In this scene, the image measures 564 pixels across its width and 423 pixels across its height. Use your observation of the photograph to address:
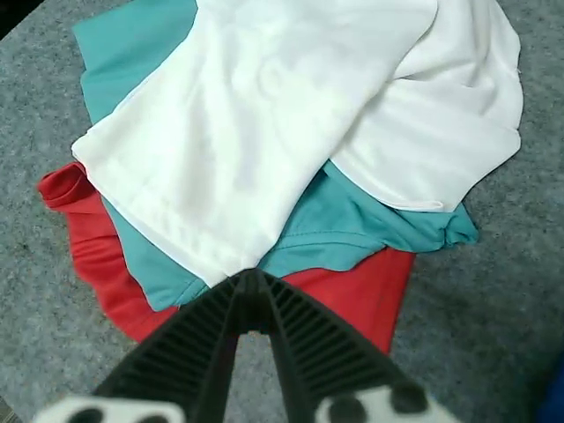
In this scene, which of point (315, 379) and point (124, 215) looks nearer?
point (315, 379)

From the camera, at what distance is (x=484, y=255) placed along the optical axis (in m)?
0.26

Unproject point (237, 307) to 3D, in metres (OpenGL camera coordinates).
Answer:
(-0.012, -0.028, -0.115)

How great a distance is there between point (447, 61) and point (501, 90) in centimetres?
5.4

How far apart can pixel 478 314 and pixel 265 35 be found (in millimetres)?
226

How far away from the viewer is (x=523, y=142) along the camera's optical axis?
0.901 ft

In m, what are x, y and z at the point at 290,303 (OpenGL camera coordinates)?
(0.003, -0.025, -0.109)

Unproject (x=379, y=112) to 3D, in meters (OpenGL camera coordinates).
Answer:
(0.062, 0.063, -0.252)

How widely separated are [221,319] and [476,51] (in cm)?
25.3

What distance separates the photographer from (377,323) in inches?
9.99

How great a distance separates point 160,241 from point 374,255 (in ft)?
0.45

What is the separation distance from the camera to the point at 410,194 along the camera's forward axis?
24.7 centimetres

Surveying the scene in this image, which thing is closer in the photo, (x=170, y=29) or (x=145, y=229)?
(x=145, y=229)

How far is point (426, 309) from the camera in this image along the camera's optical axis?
0.26 metres

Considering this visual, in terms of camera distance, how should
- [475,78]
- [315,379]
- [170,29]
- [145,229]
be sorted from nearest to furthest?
[315,379], [145,229], [475,78], [170,29]

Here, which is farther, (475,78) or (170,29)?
(170,29)

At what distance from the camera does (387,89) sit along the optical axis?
0.25 metres

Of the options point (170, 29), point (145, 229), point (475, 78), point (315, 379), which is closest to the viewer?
point (315, 379)

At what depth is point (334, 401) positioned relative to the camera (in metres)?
0.07

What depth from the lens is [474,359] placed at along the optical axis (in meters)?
0.25

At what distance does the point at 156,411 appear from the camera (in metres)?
0.07

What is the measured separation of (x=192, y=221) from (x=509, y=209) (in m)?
0.21

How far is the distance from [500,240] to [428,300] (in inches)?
2.43
